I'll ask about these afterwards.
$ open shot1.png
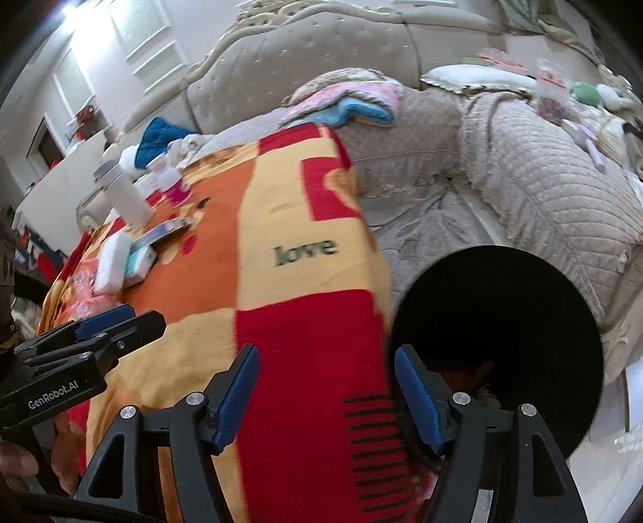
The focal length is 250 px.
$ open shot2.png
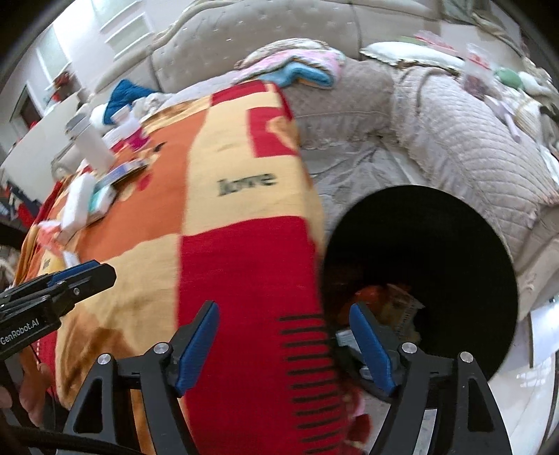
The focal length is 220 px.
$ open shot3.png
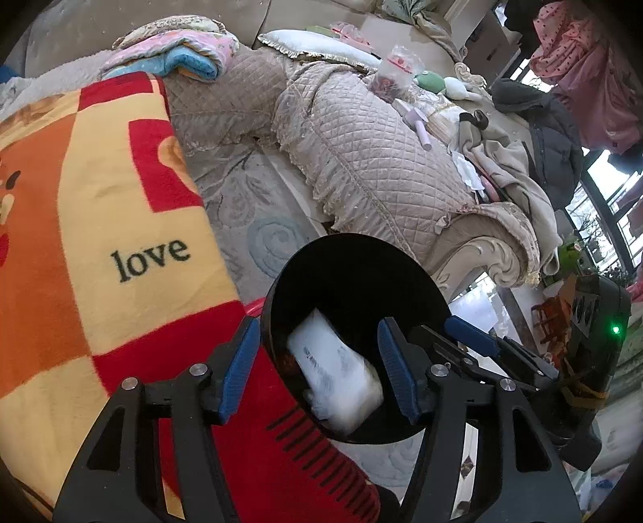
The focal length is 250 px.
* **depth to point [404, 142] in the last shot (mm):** 640
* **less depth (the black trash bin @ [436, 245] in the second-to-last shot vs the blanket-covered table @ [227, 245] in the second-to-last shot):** blanket-covered table
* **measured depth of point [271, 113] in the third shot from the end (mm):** 1112
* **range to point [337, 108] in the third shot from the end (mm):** 754
